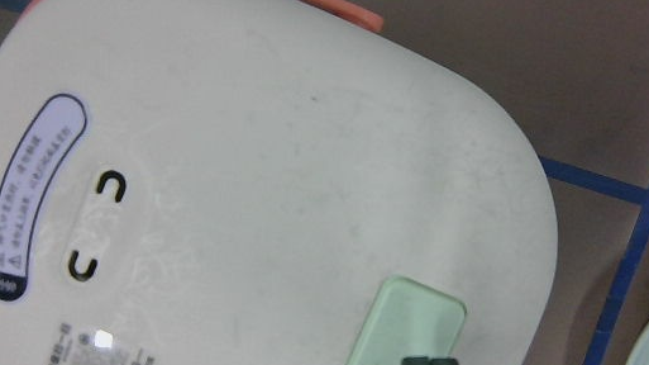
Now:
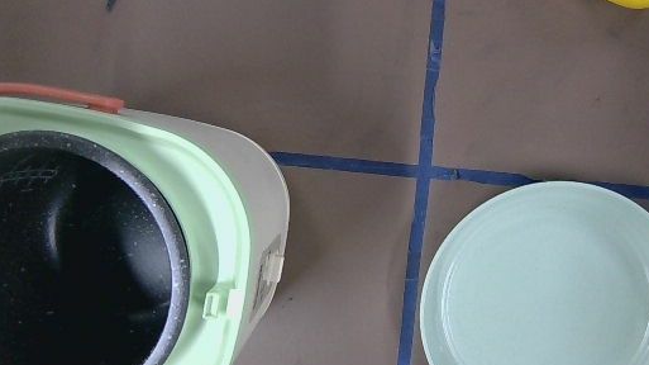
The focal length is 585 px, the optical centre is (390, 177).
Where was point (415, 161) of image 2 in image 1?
[646, 184]
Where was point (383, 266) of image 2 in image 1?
[572, 308]
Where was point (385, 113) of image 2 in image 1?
[622, 114]
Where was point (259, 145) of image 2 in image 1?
hidden
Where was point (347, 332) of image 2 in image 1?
out of view
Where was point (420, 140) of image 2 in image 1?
out of view
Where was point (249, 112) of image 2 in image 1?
hidden
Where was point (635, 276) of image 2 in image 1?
out of view
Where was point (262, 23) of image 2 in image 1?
out of view
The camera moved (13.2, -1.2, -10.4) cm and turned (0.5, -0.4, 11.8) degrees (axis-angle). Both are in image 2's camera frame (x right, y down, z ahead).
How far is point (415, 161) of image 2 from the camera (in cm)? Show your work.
Match in image 1: (646, 184)
Lens distortion: small
With the camera's turn undone = (646, 184) rotated by (-0.5, 0.4, -11.8) degrees = (647, 136)
Parallax in x = 647 − 415 = 232 px
Pixels from centre = 647 − 390 = 257 px
Depth = (focal length × move right − pixels from centre × move ahead) / parallax = (585 × 13.2 − 257 × (-10.4)) / 232 = (7722 − (-2672.8)) / 232 = 10394.8 / 232 = 44.8 cm
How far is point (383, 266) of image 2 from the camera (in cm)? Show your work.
Match in image 1: (572, 308)
Lens distortion: small
With the camera's turn undone = (572, 308) rotated by (-0.5, 0.4, -11.8) degrees = (600, 273)
Parallax in x = 600 − 383 = 217 px
Pixels from centre = 600 − 390 = 210 px
Depth = (focal length × move right − pixels from centre × move ahead) / parallax = (585 × 13.2 − 210 × (-10.4)) / 217 = (7722 − (-2184)) / 217 = 9906 / 217 = 45.6 cm
